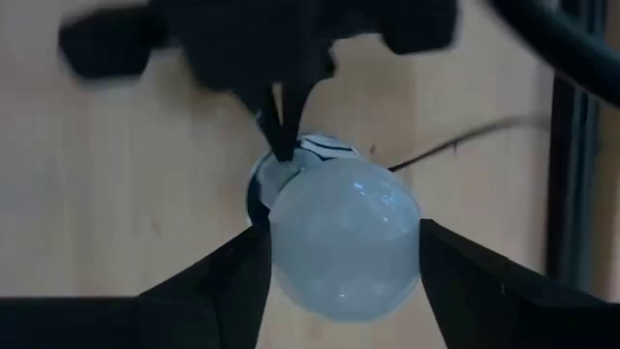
The distance between the lens and the bulb at (x=344, y=237) is 99 millimetres.
